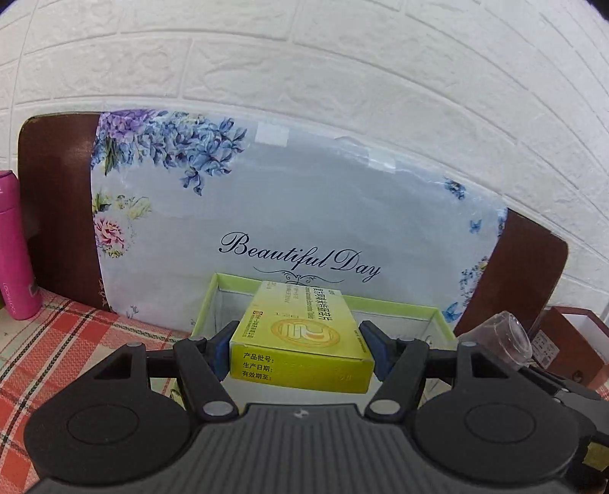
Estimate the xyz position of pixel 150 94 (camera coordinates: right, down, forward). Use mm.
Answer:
(-155, -169, 227)

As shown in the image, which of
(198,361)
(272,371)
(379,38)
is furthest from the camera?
(379,38)

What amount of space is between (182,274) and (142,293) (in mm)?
67

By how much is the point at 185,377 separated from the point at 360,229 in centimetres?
23.9

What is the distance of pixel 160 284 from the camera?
30.0cm

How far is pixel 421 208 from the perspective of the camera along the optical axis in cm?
27.5

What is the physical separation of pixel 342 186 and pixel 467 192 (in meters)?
0.147

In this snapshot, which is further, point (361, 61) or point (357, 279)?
point (357, 279)

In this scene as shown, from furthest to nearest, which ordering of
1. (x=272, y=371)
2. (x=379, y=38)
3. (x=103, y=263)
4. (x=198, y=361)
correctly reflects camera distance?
(x=103, y=263) > (x=379, y=38) > (x=272, y=371) > (x=198, y=361)

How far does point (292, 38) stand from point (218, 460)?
0.303 metres

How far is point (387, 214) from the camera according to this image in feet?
0.910

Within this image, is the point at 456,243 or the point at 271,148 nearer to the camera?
the point at 271,148

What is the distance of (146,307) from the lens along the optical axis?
31.7cm

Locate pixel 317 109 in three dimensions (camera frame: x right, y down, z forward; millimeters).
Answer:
(17, -145, 249)

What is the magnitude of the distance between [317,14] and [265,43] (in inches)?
2.40

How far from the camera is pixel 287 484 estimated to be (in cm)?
3.8

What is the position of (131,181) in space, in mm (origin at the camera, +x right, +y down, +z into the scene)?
(-171, -77, 242)

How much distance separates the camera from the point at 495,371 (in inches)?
2.80

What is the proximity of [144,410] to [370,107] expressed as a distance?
0.291m

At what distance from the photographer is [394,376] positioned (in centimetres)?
7.4

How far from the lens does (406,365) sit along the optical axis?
8.1cm

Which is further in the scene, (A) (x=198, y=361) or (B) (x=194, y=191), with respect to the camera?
(B) (x=194, y=191)

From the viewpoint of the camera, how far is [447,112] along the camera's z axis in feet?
0.818
